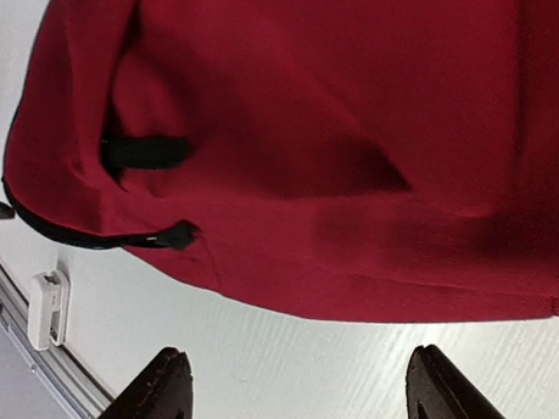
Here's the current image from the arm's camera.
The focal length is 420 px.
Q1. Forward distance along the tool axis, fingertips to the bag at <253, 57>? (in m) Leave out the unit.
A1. 0.070

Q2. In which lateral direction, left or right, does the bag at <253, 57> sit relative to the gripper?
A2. left

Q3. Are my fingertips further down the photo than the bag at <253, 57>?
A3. yes

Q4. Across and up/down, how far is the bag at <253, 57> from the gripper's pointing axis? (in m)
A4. 0.018 left, 0.057 up

